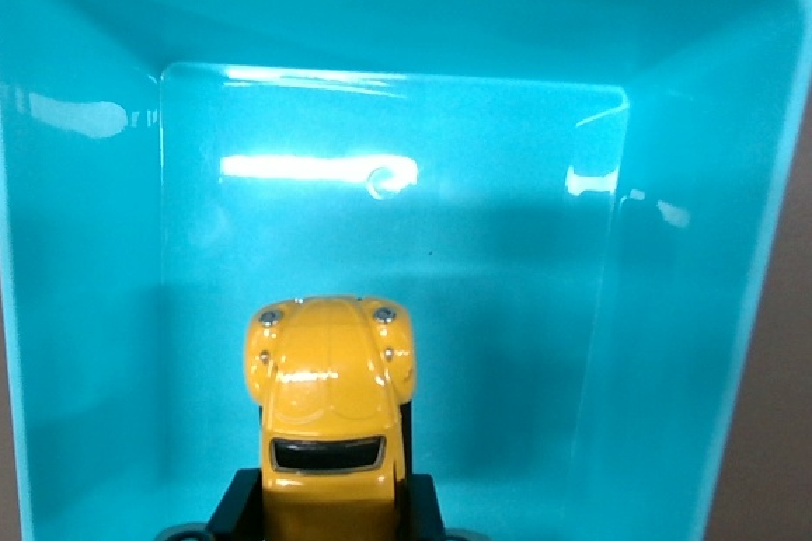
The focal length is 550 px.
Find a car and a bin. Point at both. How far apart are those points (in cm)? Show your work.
Car: pixel (328, 437), depth ≈ 13.7 cm
Bin: pixel (84, 325), depth ≈ 21.9 cm
Gap in the image plane ≈ 10.8 cm
Depth gap = 21.9 - 13.7 = 8.2 cm
Total distance = sqrt(gap in the image plane^2 + depth gap^2) = sqrt(10.8^2 + 8.2^2) = 13.6 cm
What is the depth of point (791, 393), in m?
0.270
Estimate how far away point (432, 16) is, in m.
0.185
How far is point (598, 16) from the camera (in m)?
0.175
